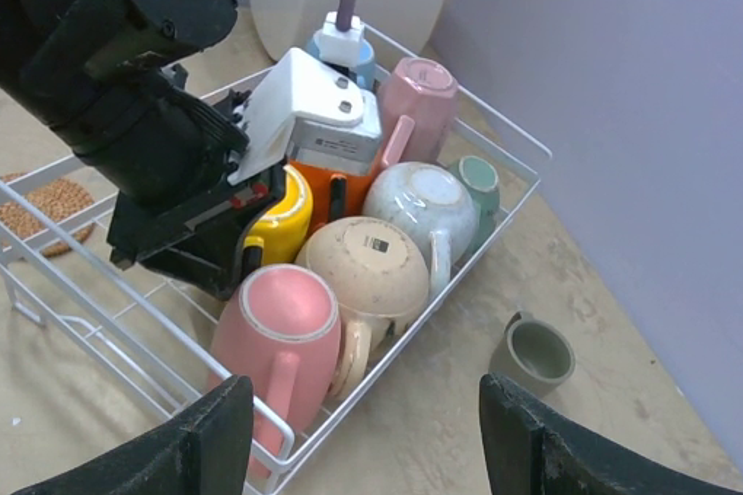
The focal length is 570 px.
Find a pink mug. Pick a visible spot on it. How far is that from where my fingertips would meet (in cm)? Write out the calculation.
Where the fingertips would meet: pixel (365, 384), depth ~ 15.0 cm
Pink mug: pixel (277, 337), depth ~ 31.5 cm
Forward = object depth - fingertip depth = 31.5 - 15.0 = 16.5 cm
Right of the fingertips ~ -5.0 cm
Down from the fingertips ~ -0.8 cm
Straight-line distance = sqrt(forward**2 + right**2 + down**2) = sqrt(16.5**2 + (-5.0)**2 + (-0.8)**2) = 17.3 cm
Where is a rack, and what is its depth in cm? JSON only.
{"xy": [144, 300], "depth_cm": 31.8}
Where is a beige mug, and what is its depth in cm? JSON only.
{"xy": [367, 258], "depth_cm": 38.8}
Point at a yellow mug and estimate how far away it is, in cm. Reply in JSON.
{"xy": [274, 242], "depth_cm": 39.7}
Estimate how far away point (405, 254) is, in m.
0.401
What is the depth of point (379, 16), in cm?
63.2
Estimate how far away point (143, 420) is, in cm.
41.8
